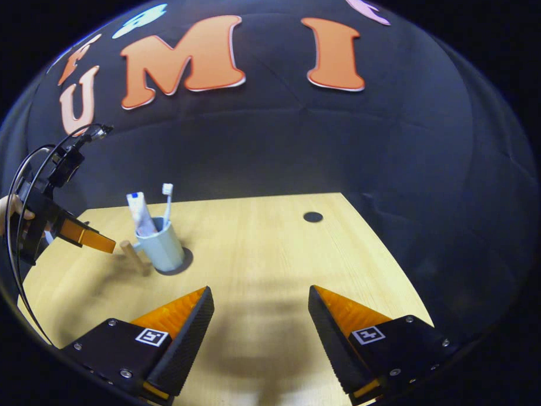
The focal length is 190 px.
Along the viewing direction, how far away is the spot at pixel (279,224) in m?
~0.474 meters.
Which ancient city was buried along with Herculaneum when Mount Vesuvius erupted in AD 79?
Pompeii
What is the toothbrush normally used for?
Cleaning teeth
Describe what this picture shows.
A wide-angle view shows two gripper fingers over a light wooden table with a cup holding a toothbrush and a tube, another gripper at the left, and colorful letters on a dark backdrop.
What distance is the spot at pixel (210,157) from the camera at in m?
~0.511 meters.
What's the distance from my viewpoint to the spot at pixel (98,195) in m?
~0.548 meters.
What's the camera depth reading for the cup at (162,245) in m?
~0.303 meters.
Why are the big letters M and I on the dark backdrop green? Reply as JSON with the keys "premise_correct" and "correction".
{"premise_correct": false, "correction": "The big letters M and I are orange, not green."}
